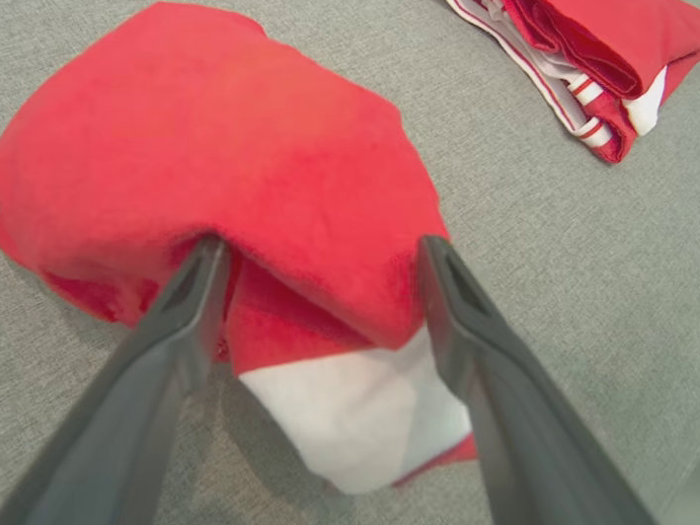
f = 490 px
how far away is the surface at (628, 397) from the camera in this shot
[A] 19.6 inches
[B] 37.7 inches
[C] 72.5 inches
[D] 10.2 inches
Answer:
D
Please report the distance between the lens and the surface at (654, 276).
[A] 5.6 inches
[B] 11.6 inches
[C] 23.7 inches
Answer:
B
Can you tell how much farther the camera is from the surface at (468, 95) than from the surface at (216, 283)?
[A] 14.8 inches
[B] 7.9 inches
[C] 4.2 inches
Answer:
B
